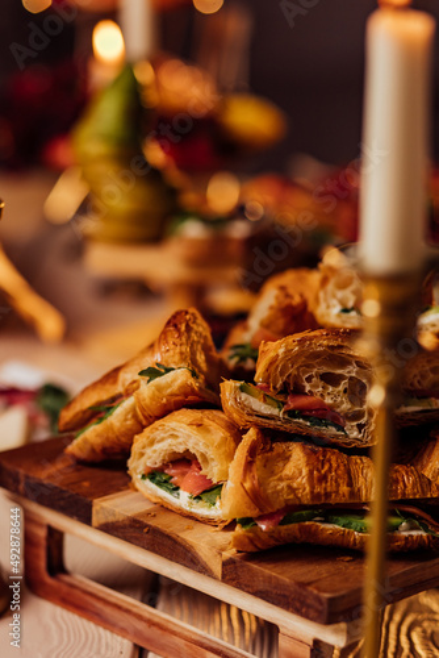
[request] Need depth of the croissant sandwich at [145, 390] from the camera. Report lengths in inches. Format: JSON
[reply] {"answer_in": 28.9}
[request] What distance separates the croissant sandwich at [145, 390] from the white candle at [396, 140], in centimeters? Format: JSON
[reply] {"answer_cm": 27.9}
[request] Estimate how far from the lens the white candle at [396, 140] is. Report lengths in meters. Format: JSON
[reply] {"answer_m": 0.499}
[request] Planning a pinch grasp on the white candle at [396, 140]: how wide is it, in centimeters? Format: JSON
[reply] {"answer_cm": 2.4}
